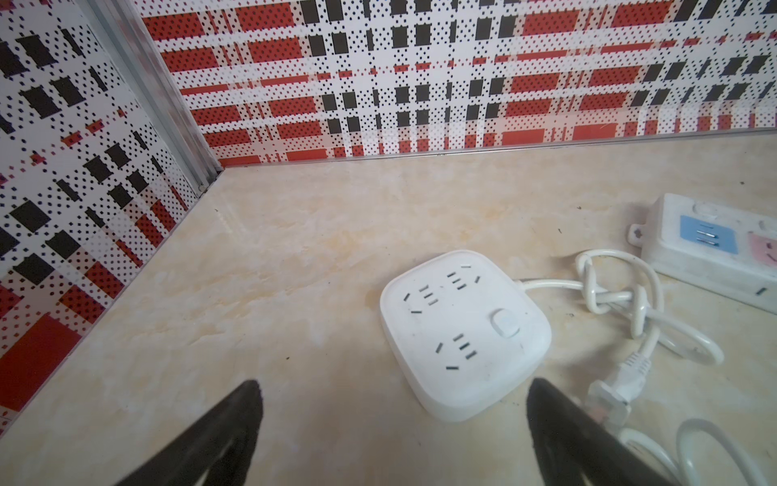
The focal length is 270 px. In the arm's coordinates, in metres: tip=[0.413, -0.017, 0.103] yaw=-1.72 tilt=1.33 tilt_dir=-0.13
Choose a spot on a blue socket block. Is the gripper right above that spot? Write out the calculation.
Blue socket block: at (700, 231)
Going straight down, the gripper lands at: (407, 467)
Offset right in the picture ≈ 0.254 m
Offset up in the picture ≈ 0.137 m
Picture right, in the arm's axes = (cos(yaw), sin(yaw)) = (cos(-1.72), sin(-1.72)) = (-0.149, -0.989)
Picture up, in the arm's axes = (-sin(yaw), cos(yaw)) = (0.989, -0.149)
Move = offset right × picture right + offset up × picture up = 0.254 × (-0.149, -0.989) + 0.137 × (0.989, -0.149) = (0.098, -0.272) m
New position = tip + move = (0.413, -0.017) + (0.098, -0.272) = (0.511, -0.289) m
Length of the move = √(0.098² + (-0.272)²) = 0.289 m
Lined up (within 0.02 m)? 0.289 ≥ 0.02, so no
